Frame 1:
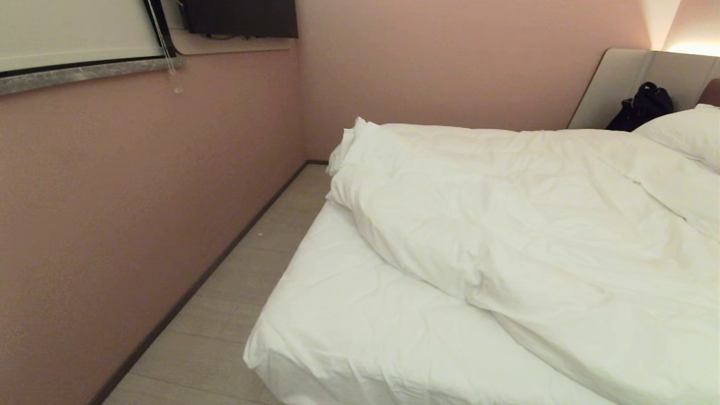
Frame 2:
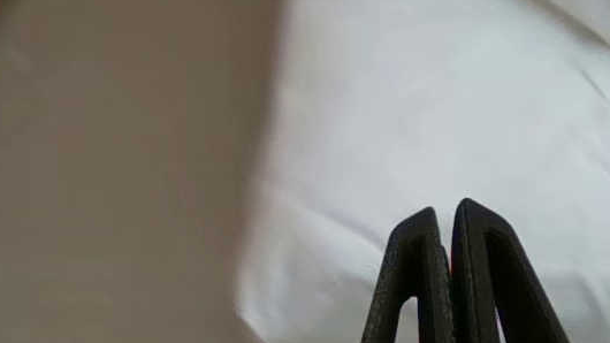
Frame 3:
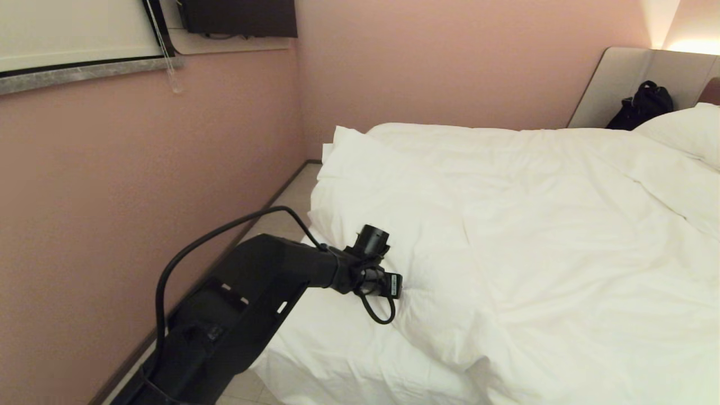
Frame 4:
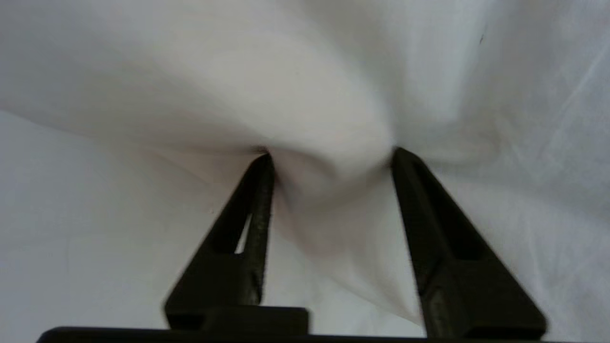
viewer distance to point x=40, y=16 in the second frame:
1.65 m
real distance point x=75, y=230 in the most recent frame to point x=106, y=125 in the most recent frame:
0.05 m
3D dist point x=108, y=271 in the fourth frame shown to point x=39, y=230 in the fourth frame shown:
0.03 m
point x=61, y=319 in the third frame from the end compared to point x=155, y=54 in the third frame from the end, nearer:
point x=61, y=319 in the third frame from the end
